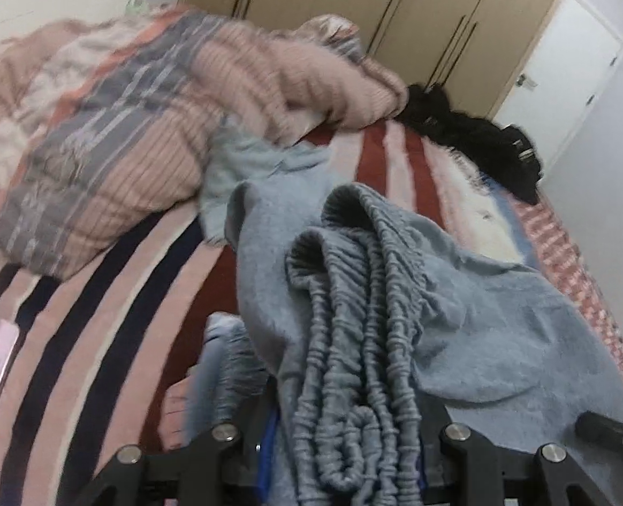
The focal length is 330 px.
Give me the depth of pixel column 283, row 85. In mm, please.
About 577 mm

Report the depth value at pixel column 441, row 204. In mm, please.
About 689 mm

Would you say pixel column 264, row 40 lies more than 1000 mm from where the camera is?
No

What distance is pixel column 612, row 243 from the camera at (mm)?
About 1590 mm

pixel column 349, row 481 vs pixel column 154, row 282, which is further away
Pixel column 154, row 282

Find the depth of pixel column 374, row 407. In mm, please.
About 79 mm

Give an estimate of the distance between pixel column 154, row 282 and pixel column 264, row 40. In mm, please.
About 514 mm

